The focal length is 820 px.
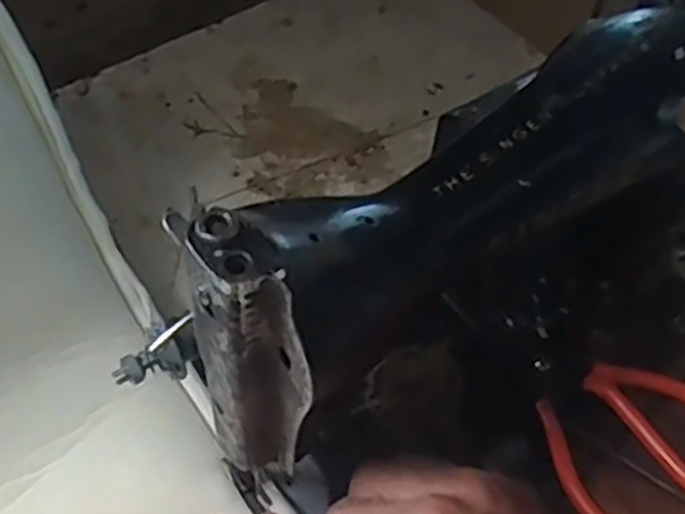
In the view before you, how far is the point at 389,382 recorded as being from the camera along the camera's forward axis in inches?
17.88

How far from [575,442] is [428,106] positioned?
0.266 meters

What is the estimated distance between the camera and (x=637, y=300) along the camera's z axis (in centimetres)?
45.5

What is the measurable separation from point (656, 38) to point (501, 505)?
0.683 ft

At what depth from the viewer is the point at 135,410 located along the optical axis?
1.361 ft

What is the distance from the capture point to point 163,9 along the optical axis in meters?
0.745

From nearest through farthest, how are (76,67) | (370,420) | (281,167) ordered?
(370,420), (281,167), (76,67)

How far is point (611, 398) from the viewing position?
1.457 feet

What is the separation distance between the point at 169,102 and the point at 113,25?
0.590 ft

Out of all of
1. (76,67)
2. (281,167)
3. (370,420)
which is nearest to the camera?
(370,420)

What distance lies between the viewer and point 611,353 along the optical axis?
0.456 m

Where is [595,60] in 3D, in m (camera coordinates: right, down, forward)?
(0.108, -0.085, 0.345)

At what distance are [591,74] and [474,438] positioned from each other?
0.655 feet

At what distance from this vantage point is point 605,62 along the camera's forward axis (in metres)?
0.343

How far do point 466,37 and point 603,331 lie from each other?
0.941ft

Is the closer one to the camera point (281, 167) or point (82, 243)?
point (82, 243)

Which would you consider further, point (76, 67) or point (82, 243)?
point (76, 67)

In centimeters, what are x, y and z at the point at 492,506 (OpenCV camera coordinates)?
(5.9, 9.7, 32.6)

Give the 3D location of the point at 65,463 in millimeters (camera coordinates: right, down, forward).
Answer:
(-131, 97, 399)

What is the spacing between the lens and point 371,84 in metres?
0.601

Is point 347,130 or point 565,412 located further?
point 347,130

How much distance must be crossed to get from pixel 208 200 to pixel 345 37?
0.191 meters

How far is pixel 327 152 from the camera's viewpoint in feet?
1.829
